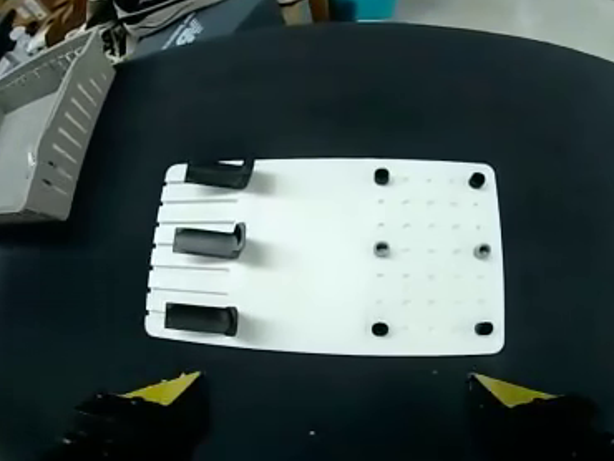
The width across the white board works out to 15.7 cm.
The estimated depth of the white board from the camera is 26.8 cm.
